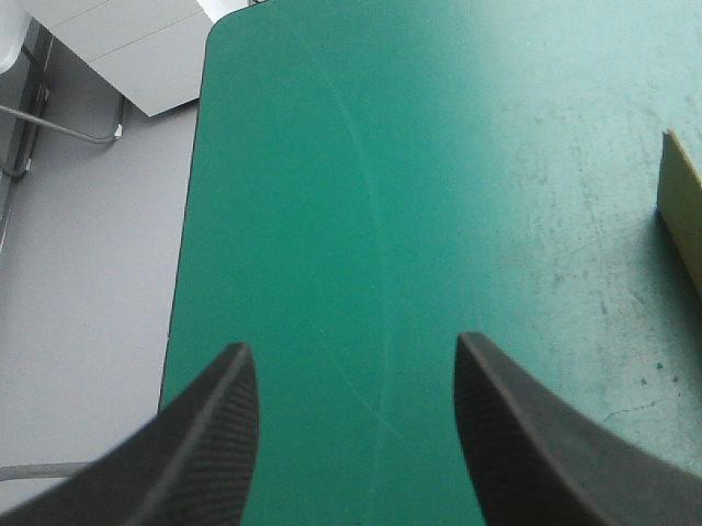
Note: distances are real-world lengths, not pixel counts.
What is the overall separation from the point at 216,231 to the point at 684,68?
0.40 m

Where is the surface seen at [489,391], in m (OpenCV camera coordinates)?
(0.024, 0.027, 0.093)

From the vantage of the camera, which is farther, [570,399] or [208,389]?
[570,399]

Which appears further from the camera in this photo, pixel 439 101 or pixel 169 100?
pixel 169 100

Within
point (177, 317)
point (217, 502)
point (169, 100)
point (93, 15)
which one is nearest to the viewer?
point (217, 502)

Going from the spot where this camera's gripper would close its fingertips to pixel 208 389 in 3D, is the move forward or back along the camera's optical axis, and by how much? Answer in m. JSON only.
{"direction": "back", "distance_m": 0.026}

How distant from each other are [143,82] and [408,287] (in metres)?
1.50

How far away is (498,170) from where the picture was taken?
421 millimetres

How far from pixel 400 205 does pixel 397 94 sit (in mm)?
112

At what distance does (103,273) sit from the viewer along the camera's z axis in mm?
1641

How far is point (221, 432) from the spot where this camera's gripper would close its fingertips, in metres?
0.04

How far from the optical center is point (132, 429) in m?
1.39

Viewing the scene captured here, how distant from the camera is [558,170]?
40.3 centimetres

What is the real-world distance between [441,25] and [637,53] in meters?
0.17

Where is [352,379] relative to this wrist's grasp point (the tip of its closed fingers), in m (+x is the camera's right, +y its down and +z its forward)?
(0.002, 0.074, 0.276)

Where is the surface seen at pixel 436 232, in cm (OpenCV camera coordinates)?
(6.8, -0.3, 41.9)

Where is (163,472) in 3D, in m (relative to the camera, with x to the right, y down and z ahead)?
(-0.024, 0.031, 0.071)

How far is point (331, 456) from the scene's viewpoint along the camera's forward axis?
0.38 meters

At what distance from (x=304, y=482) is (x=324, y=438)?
0.103 feet

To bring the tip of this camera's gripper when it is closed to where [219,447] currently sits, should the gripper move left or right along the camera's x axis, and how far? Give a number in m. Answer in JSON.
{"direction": "left", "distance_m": 0.023}

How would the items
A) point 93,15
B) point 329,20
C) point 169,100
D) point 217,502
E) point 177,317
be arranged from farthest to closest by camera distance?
point 169,100 > point 93,15 > point 329,20 > point 177,317 > point 217,502

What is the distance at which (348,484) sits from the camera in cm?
36.9

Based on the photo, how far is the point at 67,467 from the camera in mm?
1412

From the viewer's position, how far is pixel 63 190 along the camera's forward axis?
1.88 meters

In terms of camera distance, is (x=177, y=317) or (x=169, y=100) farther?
(x=169, y=100)

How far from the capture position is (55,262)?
1.75 meters

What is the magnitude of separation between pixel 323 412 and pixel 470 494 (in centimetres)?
11.3
